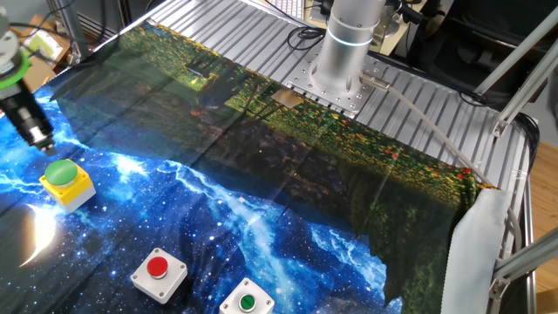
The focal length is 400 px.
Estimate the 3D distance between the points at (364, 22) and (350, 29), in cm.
3.9
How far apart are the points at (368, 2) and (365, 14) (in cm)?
3.2
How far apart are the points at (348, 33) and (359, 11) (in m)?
0.066
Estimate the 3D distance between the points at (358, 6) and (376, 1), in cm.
4.1
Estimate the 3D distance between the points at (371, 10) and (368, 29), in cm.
5.6
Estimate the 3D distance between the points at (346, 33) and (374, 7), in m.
0.093
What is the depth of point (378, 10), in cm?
95.7
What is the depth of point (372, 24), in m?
0.986
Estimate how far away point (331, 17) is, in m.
1.017
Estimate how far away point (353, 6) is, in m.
0.941
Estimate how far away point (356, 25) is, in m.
0.975
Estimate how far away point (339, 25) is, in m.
0.996
